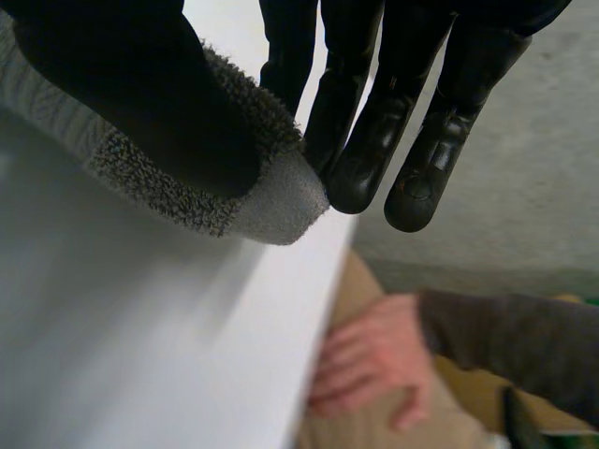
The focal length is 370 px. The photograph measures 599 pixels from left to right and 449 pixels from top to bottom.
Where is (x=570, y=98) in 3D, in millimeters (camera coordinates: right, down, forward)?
(429, -192, 571)

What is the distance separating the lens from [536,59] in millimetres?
540

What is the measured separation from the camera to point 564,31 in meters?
0.505

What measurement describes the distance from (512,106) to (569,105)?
0.081 meters

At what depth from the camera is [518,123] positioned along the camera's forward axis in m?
0.620

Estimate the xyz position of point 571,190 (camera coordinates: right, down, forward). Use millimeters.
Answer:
(525, -59, 696)

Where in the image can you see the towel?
(272, 202)

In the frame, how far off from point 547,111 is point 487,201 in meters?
0.228

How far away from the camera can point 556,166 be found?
0.663 metres

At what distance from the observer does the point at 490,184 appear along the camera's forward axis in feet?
2.417

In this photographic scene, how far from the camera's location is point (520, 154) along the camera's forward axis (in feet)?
2.181

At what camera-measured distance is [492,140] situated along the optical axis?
65.7 cm

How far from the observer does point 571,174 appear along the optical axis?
66.9 centimetres
